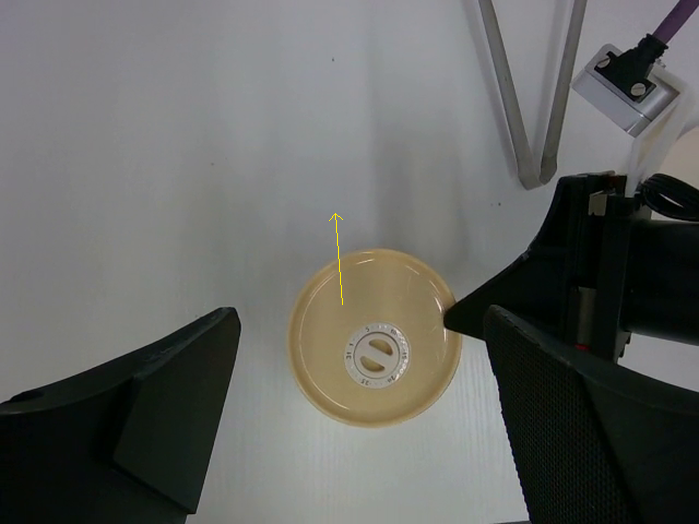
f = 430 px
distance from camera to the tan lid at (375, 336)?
0.275 metres or so.
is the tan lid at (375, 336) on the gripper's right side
yep
